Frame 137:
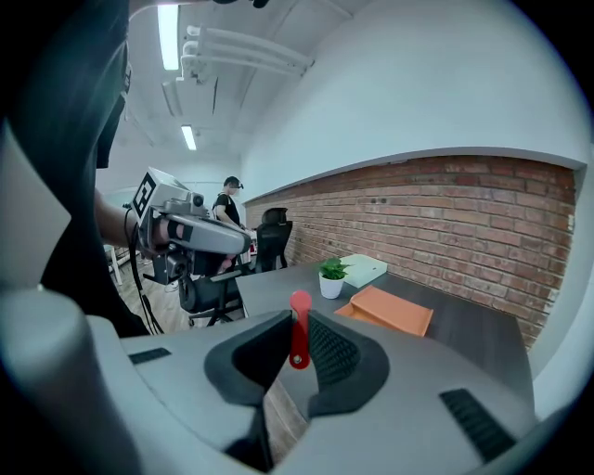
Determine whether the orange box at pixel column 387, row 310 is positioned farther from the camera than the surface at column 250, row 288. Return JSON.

{"answer": false}

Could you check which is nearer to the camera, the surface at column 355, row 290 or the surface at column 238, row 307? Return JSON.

{"answer": "surface at column 355, row 290"}

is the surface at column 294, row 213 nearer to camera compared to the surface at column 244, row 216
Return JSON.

{"answer": true}

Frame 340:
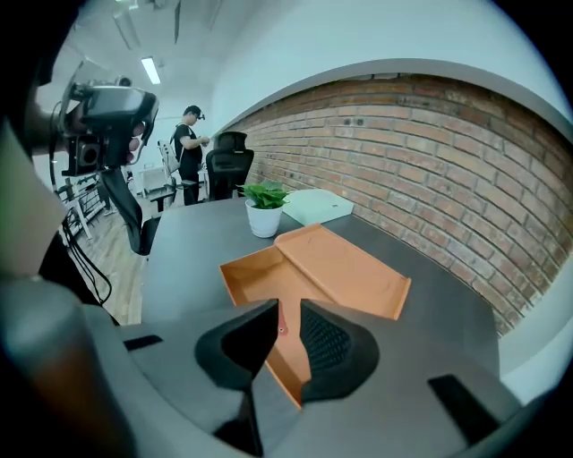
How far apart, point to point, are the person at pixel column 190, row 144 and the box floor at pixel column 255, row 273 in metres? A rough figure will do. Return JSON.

{"answer_m": 1.81}

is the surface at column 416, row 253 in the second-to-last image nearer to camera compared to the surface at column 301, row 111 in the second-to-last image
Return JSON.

{"answer": true}

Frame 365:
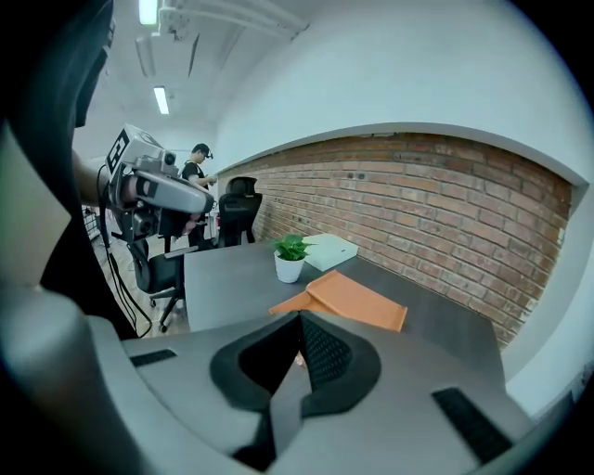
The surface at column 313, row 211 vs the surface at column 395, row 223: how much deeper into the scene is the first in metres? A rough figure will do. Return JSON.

{"answer_m": 0.42}

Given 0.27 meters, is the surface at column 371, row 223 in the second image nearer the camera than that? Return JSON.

{"answer": false}

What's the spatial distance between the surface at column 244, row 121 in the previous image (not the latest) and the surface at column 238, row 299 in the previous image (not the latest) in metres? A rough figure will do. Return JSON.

{"answer_m": 2.08}

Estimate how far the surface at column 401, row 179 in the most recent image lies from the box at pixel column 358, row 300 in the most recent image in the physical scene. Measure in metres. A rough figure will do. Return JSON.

{"answer_m": 0.60}

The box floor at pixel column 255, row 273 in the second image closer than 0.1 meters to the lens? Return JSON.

{"answer": false}

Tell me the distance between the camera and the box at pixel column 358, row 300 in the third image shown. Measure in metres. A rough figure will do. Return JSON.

{"answer_m": 0.34}

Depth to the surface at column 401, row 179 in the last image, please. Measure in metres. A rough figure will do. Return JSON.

{"answer_m": 0.55}

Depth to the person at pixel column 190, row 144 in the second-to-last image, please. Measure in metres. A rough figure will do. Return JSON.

{"answer_m": 1.22}

